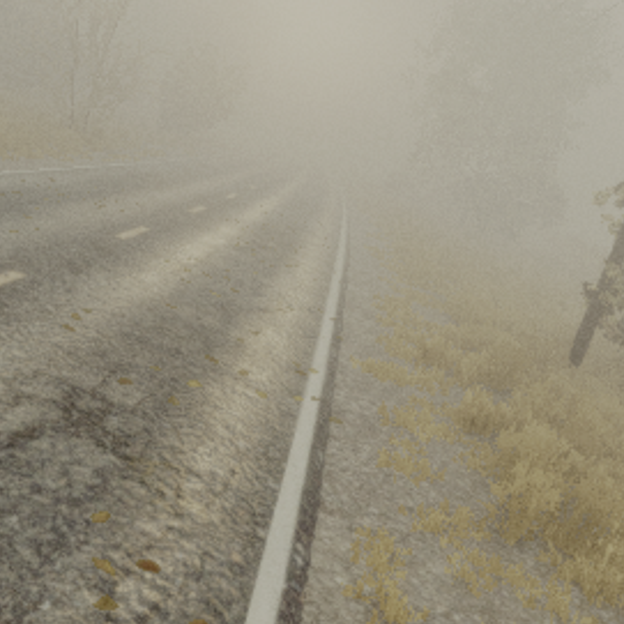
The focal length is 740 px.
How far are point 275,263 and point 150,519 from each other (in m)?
9.66

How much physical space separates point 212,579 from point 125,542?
1.83ft

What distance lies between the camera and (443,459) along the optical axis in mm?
8168

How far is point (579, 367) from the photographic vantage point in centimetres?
1436

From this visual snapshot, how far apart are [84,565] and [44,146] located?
62.8 ft

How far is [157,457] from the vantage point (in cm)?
573

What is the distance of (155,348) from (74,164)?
46.5 feet

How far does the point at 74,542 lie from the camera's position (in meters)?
4.48

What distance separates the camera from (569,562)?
674 centimetres

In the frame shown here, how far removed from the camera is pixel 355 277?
16875 millimetres

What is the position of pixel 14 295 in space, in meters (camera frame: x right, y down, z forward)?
(-3.13, -0.23, 7.79)

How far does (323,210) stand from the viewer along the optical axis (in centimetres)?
2757

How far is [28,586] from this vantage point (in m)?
4.03

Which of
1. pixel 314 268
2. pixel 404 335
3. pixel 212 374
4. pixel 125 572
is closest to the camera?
pixel 125 572

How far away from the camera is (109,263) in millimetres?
10229

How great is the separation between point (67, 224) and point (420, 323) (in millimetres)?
6609

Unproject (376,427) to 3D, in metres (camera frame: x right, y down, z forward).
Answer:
(0.69, 1.17, 8.40)

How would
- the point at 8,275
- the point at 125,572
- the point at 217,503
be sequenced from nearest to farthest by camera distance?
the point at 125,572 → the point at 217,503 → the point at 8,275

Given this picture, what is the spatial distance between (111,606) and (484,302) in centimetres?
1232

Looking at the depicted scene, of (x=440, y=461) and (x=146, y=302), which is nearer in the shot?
(x=440, y=461)

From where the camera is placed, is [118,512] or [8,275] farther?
[8,275]

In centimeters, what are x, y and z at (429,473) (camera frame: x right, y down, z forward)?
(113, 148, 757)

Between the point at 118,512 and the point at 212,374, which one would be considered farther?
the point at 212,374
